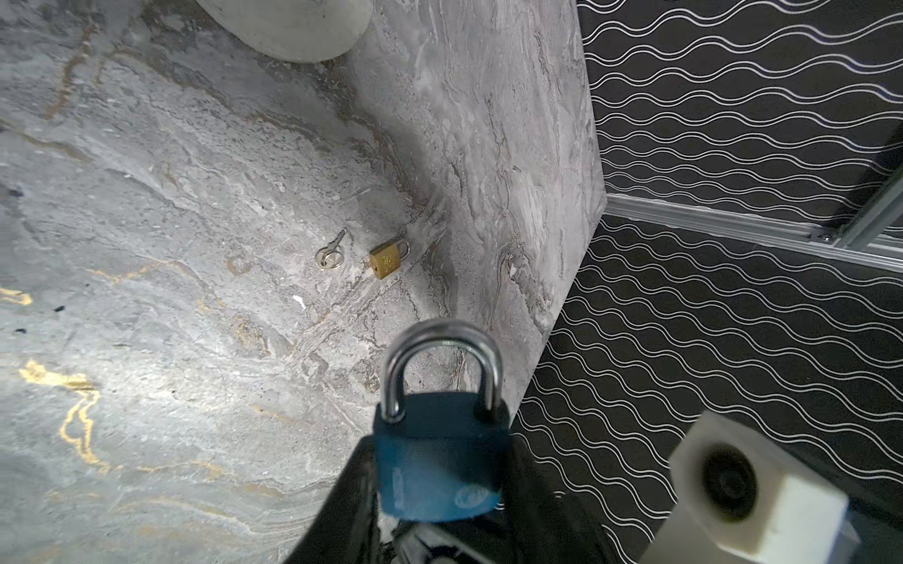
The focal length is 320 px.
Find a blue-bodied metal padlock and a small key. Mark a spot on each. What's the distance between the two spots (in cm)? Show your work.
Blue-bodied metal padlock: at (443, 439), depth ≈ 7.9 cm
Small key: at (327, 257), depth ≈ 24.6 cm
Offset in the image plane ≈ 10.2 cm
Depth offset = 24.6 - 7.9 = 16.7 cm
Total distance = √(offset in the image plane² + depth offset²) = √(10.2² + 16.7²) = 19.6 cm
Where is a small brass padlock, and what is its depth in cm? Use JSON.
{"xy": [387, 257], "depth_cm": 27.9}
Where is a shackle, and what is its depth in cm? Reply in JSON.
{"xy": [428, 333], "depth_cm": 7.7}
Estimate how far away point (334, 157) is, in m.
0.229
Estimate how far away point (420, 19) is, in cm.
25.0
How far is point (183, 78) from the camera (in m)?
0.159
